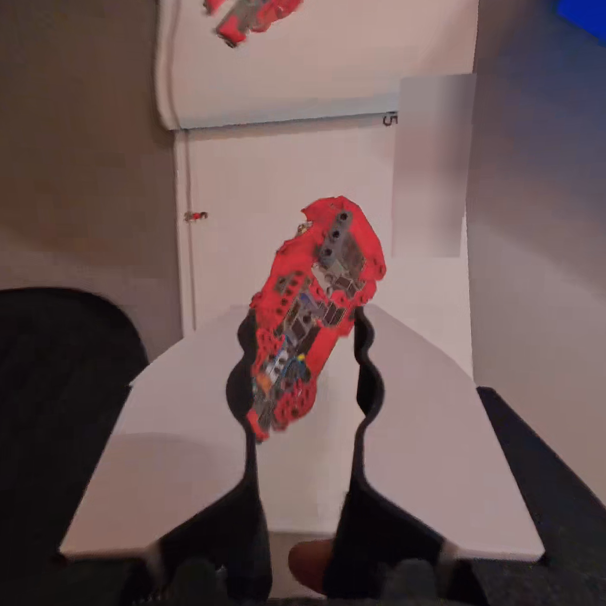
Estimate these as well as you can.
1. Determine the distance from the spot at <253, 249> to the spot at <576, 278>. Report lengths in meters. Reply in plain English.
approx 0.135m
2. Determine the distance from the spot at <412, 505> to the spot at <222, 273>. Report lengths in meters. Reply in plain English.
approx 0.151m
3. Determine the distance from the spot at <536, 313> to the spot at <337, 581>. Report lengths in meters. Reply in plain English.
approx 0.141m
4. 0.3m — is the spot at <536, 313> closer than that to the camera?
Yes
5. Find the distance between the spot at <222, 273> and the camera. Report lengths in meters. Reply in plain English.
The spot at <222, 273> sits about 0.199m away.
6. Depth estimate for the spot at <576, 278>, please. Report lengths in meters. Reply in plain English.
Maybe 0.170m.
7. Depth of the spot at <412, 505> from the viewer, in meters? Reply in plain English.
I'd say 0.065m.
